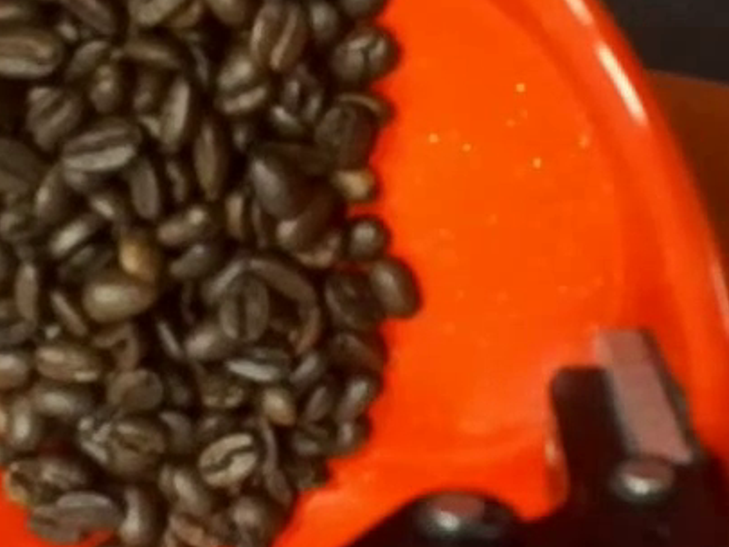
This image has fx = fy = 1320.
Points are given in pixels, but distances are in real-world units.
range the spot at pixel (62, 358) to the spot at pixel (360, 9):
7.9cm.
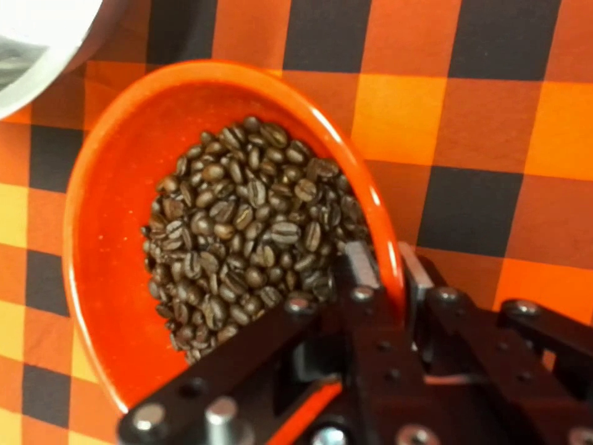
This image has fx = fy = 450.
range the spot at pixel (489, 303) to the spot at pixel (578, 325):
11.0cm.
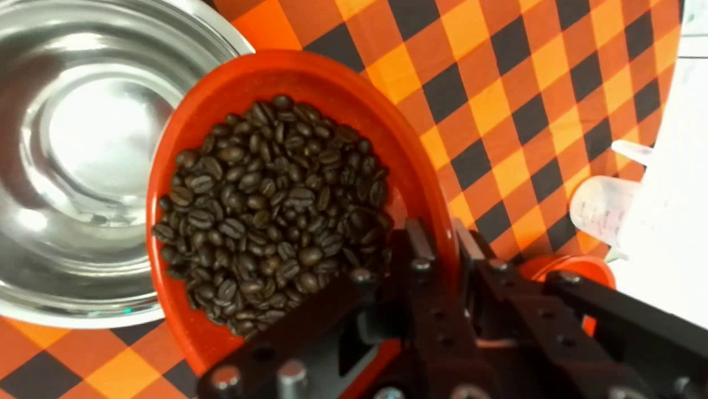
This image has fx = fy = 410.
range the spot at pixel (503, 88) to the spot at pixel (575, 226):
21.2cm.
